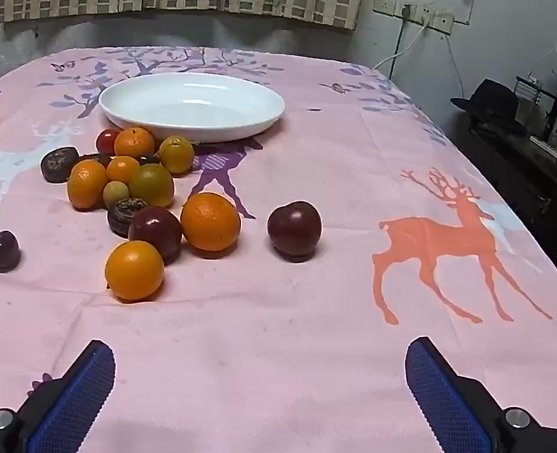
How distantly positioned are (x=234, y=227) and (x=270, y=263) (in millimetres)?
38

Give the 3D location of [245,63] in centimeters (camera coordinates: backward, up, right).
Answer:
(-79.1, 38.4, -7.3)

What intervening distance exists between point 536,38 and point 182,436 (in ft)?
6.041

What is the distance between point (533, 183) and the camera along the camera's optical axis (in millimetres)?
912

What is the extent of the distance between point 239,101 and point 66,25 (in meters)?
1.168

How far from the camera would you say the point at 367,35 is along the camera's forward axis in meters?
1.232

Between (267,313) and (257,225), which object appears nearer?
(267,313)

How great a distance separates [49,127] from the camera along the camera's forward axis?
0.414m

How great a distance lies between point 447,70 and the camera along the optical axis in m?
1.295

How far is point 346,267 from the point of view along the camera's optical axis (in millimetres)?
272

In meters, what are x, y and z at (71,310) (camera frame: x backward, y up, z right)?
(-0.185, -0.049, -0.122)

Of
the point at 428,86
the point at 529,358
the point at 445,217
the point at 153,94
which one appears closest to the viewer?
the point at 529,358

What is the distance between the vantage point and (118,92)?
1.549 feet

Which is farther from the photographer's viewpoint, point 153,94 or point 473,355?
point 153,94

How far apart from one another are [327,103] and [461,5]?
108.5 centimetres

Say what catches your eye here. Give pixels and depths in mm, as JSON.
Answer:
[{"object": "cherry", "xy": [2, 250], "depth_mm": 206}, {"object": "empty white oval plate", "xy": [192, 106], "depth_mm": 508}]

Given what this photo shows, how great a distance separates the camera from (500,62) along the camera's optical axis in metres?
1.244

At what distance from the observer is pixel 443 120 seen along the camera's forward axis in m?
1.411
